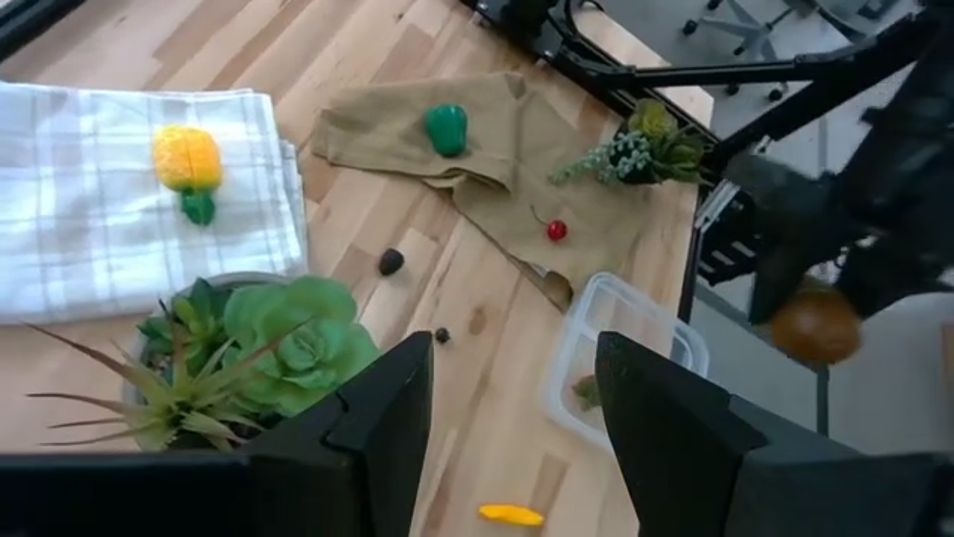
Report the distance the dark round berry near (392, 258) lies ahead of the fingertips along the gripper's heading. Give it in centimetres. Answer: 35.3 cm along the approach axis.
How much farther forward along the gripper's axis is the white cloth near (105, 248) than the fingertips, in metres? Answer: Something like 0.258 m.
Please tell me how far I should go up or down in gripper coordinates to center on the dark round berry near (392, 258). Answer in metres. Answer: In the gripper frame, the vertical correction needed to align with the dark round berry near (392, 258) is 0.093 m down.
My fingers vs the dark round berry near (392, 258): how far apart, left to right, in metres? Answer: Should be 0.097 m to the left.
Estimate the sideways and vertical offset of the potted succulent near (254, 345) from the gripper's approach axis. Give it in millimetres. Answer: You'd move 137 mm to the left and 74 mm down.
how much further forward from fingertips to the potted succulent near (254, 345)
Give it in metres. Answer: Estimated 0.142 m.
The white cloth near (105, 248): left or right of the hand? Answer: Left!
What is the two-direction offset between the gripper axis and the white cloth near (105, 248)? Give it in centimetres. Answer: The in-plane displacement from the gripper axis to the white cloth near (105, 248) amounts to 30.3 cm to the left and 5.4 cm down.
